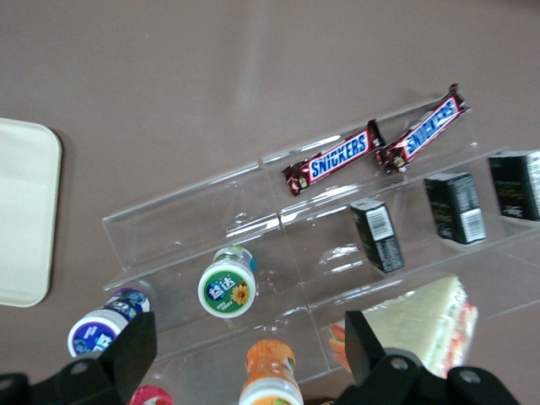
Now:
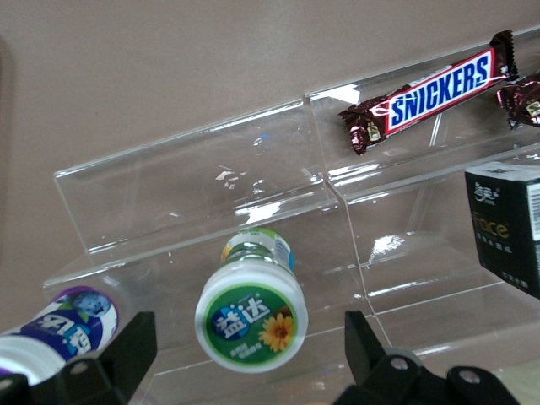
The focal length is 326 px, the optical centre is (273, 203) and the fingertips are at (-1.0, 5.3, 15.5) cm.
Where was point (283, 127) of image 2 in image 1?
[247, 181]
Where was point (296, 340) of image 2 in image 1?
[249, 298]
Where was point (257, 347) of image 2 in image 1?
[230, 303]
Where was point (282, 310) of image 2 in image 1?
[241, 283]
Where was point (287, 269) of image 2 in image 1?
[244, 263]
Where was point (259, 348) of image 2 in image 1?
[231, 303]
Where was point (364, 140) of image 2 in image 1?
[297, 187]
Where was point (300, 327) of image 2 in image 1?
[251, 291]
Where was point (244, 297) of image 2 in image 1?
[222, 277]
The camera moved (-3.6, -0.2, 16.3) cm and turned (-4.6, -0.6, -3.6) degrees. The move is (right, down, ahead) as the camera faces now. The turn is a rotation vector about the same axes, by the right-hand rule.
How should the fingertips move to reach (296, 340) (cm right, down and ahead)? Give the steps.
Match in image 1: (249, 298)
Lens distortion: small
Corrected for the turn = (249, 298) rotated by (4.6, 0.6, 3.6) degrees = (248, 269)
Shift in y = 269 - 340 = -71 px
Pixels from centre = 269 - 203 = 66 px
Depth = (focal length * move down - pixels from centre * move ahead) / shift = (326 * (-0.2) - 66 * 16.3) / (-71) = (-65.2 - 1075.8) / (-71) = -1141 / (-71) = 16.1 cm
Right of the camera = (x - centre x) * depth / focal length = (296 - 273) * 16.1 / 326 = 1.1 cm
Down from the camera = (y - centre y) * depth / focal length = (340 - 203) * 16.1 / 326 = 6.8 cm
Offset = (right, down, depth) - fingertips = (1.1, 6.8, 16.1) - (-1.0, 5.3, 15.5) = (2.1, 1.5, 0.6) cm
Between the fingers? maybe
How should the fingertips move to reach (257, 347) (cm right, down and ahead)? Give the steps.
Match in image 1: (230, 303)
Lens distortion: small
Corrected for the turn = (230, 303) rotated by (4.6, 0.6, 3.6) degrees = (229, 272)
Shift in y = 272 - 347 = -75 px
Pixels from centre = 272 - 203 = 69 px
Depth = (focal length * move down - pixels from centre * move ahead) / shift = (326 * (-0.2) - 69 * 16.3) / (-75) = (-65.2 - 1124.7) / (-75) = -1189.9 / (-75) = 15.9 cm
Right of the camera = (x - centre x) * depth / focal length = (257 - 273) * 15.9 / 326 = -0.8 cm
Down from the camera = (y - centre y) * depth / focal length = (347 - 203) * 15.9 / 326 = 7.0 cm
Offset = (right, down, depth) - fingertips = (-0.8, 7.0, 15.9) - (-1.0, 5.3, 15.5) = (0.2, 1.7, 0.4) cm
Between the fingers? maybe
